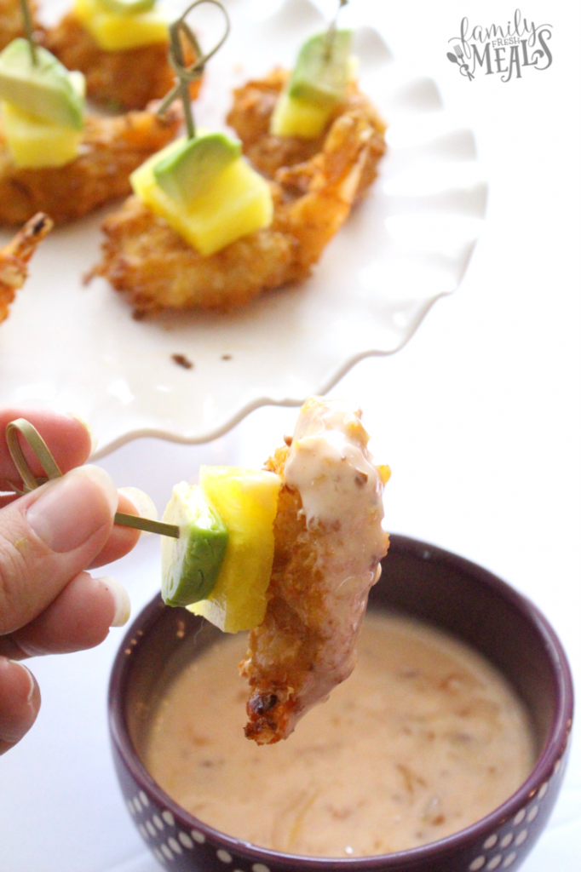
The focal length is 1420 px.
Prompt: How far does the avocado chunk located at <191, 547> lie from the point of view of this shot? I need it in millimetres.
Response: 291

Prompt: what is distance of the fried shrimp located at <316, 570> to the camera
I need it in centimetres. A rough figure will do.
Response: 29

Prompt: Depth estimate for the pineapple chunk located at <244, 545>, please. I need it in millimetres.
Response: 297

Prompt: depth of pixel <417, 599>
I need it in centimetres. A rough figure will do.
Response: 38

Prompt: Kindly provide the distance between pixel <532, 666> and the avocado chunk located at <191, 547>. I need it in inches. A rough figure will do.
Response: 4

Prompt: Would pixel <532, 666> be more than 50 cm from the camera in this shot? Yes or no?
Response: no

